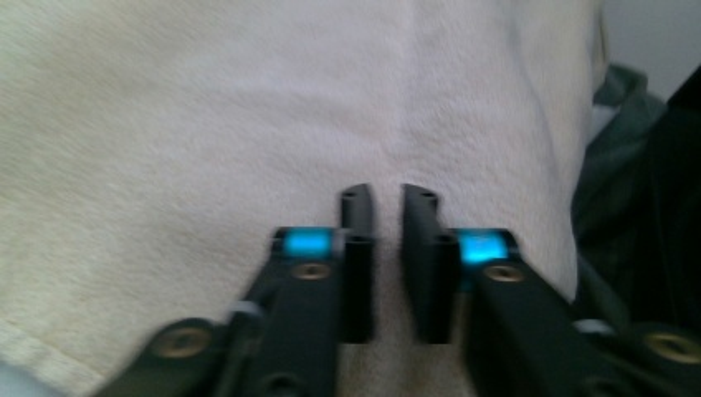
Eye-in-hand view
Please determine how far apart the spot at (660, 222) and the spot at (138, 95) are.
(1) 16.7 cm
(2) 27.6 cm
(2) 27.6 cm
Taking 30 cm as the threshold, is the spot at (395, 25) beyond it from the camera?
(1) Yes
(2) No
(2) No
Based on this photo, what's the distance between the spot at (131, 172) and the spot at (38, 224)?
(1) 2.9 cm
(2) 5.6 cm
(1) 2.9 cm
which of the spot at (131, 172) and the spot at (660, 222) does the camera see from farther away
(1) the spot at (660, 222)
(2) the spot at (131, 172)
(1) the spot at (660, 222)
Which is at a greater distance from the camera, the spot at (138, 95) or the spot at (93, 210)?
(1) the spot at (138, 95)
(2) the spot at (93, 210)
(1) the spot at (138, 95)
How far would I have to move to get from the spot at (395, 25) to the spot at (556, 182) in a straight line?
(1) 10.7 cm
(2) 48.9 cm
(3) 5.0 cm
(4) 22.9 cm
(1) 10.7 cm
